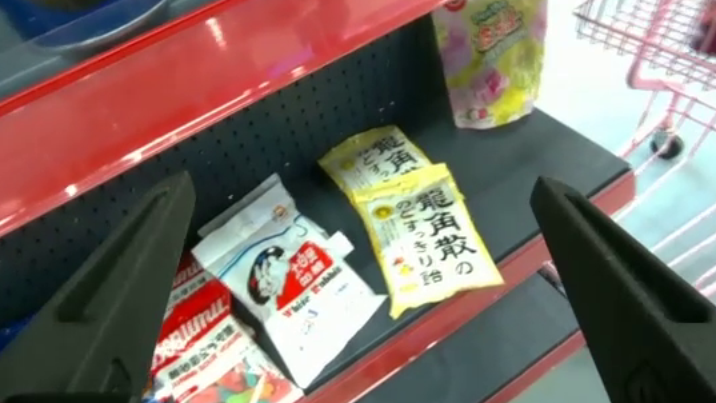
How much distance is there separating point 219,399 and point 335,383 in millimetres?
127

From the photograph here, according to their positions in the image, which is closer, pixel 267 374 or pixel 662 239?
pixel 267 374

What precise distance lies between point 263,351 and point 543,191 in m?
0.447

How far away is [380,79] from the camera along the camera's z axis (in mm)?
649

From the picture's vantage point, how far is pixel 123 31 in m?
0.149

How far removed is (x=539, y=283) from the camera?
3.048ft

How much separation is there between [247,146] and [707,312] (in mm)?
573

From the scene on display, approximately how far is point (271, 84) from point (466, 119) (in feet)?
1.770

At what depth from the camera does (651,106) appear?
120.5cm

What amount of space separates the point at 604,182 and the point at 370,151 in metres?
0.316

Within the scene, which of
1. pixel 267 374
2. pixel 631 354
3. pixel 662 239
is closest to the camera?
pixel 631 354

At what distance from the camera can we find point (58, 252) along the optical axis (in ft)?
1.754

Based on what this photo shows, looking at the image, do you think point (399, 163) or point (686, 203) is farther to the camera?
point (686, 203)

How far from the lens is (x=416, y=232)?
552mm

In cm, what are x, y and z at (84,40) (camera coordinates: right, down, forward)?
(-9.5, -5.6, 14.7)

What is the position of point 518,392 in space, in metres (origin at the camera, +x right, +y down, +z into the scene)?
(0.306, 0.368, 0.855)

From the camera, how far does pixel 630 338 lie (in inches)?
3.39

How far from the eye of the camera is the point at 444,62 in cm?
62.7

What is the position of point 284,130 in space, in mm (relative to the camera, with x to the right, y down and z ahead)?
(-105, -100, 620)

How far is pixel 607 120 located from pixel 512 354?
727 millimetres

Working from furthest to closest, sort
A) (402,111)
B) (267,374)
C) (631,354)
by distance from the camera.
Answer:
(402,111) → (267,374) → (631,354)

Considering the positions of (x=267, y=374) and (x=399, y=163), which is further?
(x=399, y=163)

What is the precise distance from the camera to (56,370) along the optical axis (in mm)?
66
